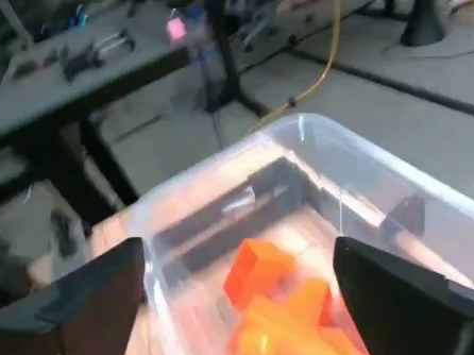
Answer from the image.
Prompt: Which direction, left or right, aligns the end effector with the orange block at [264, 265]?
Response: right

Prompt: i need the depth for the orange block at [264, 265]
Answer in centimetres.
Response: around 34 cm

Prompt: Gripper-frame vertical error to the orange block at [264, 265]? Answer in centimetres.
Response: 13 cm down

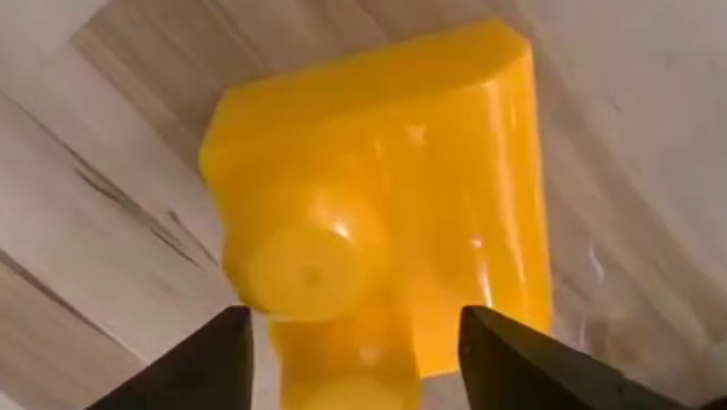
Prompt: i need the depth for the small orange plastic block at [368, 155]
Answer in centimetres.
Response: around 10 cm

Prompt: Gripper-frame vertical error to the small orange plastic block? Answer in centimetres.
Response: 3 cm up

